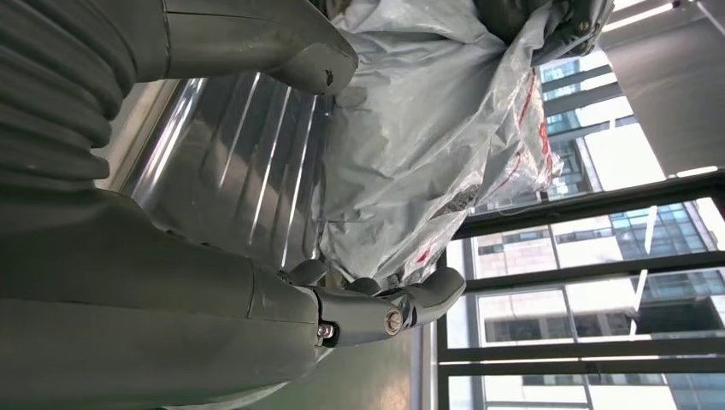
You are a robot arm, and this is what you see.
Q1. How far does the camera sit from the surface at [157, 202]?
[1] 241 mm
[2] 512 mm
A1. [1]

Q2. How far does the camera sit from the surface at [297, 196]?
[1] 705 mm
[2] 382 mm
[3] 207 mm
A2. [2]

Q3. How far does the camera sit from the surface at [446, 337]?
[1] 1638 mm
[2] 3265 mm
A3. [2]

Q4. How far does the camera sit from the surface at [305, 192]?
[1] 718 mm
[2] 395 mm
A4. [2]

